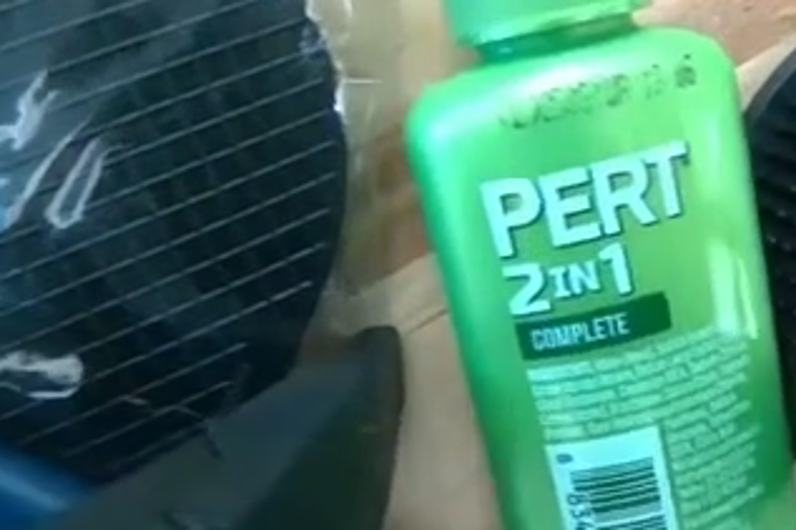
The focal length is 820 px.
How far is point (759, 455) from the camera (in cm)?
9.6
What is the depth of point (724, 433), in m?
0.093
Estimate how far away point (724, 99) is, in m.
0.088
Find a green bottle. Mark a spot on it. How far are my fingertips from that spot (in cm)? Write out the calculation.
Where the fingertips would meet: at (590, 378), depth ≈ 11.0 cm
Green bottle: at (578, 156), depth ≈ 8.3 cm
Forward = object depth - fingertip depth = 8.3 - 11.0 = -2.7 cm
Right of the fingertips ≈ -0.4 cm
Down from the fingertips ≈ -2.7 cm
Straight-line distance = √(forward² + right² + down²) = √((-2.7)² + (-0.4)² + (-2.7)²) = 3.8 cm
